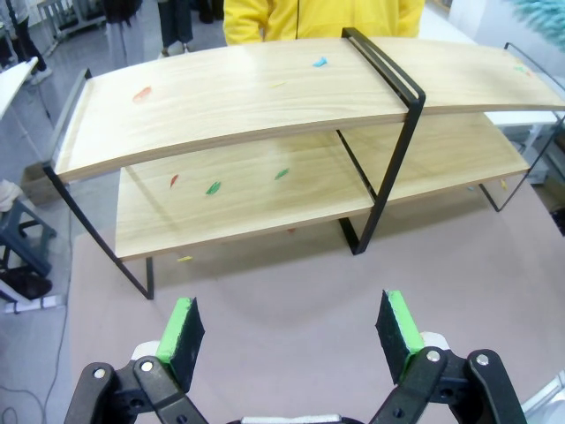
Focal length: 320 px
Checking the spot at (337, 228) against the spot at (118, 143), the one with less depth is the spot at (118, 143).
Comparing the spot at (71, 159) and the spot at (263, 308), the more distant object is the spot at (263, 308).
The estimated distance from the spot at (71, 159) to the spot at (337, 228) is 0.499 m.
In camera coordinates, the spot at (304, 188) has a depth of 0.497 m.
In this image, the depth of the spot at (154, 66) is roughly 0.387 m.
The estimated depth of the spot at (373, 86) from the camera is 0.359 m.
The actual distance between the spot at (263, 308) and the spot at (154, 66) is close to 0.429 m.
